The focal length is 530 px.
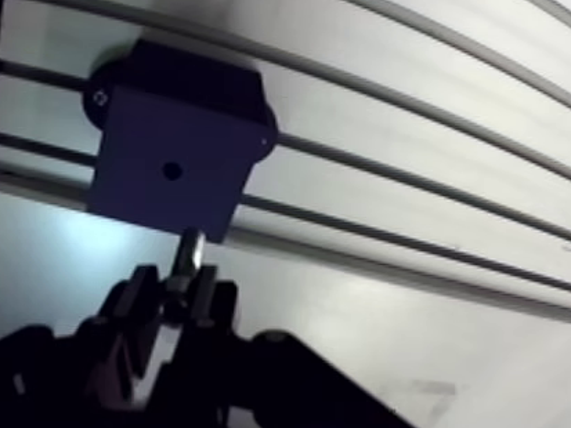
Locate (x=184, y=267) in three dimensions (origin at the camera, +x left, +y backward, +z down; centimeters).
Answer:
(3.5, -18.1, 1.8)

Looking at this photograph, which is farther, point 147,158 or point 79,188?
point 79,188

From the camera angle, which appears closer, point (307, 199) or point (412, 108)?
point (412, 108)

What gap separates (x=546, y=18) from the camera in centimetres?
29.0

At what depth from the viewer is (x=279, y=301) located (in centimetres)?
40.0

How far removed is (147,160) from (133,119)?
23 mm

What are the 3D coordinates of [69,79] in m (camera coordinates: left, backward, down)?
(0.129, -0.293, -0.082)

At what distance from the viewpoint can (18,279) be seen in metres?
0.355

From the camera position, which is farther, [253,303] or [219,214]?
[253,303]

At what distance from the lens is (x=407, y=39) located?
29.5cm

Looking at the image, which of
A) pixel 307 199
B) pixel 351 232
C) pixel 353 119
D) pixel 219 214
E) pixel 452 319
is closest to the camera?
pixel 219 214

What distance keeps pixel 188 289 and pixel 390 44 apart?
7.95 inches

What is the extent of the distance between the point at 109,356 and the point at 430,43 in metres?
0.258

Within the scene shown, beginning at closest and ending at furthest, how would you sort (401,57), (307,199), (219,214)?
(219,214), (401,57), (307,199)

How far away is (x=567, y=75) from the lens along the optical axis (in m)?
0.315

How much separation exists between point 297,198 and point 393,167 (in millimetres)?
68

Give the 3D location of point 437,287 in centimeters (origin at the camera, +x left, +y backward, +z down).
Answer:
(-12.2, -41.1, 5.9)

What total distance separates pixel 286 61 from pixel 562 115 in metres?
0.197

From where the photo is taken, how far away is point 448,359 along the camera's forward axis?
1.523 ft

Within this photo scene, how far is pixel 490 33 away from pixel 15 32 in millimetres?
282

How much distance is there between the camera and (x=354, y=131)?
32.9 centimetres

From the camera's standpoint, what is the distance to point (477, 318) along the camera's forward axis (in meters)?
0.431

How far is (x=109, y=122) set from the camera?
9.19 inches
